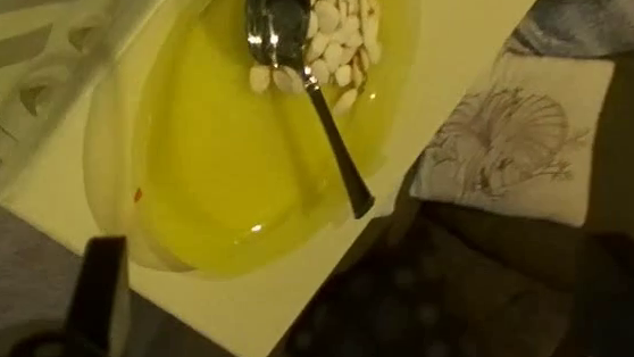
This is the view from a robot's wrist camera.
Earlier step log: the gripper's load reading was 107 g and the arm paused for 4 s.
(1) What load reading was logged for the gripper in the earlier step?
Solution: 107 g
(2) Distance, the plate located at (205, 154) to the metal spoon located at (280, 23)? Round it.
Solution: 0.08 m
(3) Am I right that the metal spoon located at (280, 23) is closer to the camera than point (447, 42), or not? Yes or no?
Solution: Yes
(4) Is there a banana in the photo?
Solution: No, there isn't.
(5) In this picture, how far from the camera is point (277, 210)? Round it.
Solution: 0.48 m
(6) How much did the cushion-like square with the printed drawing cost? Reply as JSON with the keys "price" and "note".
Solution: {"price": null, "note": "The price can't be told from the photo."}
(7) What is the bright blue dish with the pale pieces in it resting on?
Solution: The dish is yellow, not blue, and it rests on a pale, flat surface.
